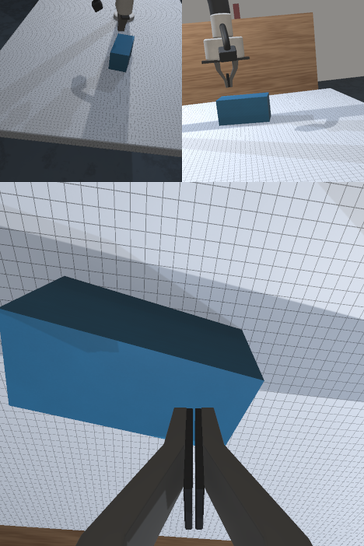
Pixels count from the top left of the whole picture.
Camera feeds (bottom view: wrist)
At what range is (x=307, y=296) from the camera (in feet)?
0.496

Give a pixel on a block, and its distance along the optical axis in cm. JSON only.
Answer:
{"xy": [122, 359], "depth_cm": 11.1}

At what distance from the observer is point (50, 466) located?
0.842 ft

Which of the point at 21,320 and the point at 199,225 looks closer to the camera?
the point at 21,320

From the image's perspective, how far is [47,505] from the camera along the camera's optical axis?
29.9 cm

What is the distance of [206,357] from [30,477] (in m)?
0.268

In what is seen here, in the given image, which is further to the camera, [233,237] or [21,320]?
[233,237]

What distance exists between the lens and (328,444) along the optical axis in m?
0.225

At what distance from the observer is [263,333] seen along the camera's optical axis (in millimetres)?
166

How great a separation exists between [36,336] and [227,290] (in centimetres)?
10.9

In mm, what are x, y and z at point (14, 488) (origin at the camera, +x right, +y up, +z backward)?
(-193, -144, -282)

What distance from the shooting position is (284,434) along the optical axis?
0.220 m

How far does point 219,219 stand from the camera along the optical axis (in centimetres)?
13.1

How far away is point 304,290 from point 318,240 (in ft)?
0.095

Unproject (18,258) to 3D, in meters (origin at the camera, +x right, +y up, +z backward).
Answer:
(-0.098, 0.064, -0.146)

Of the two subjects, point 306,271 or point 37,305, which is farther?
point 306,271

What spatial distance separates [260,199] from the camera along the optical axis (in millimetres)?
125

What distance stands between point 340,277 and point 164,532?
0.362 m
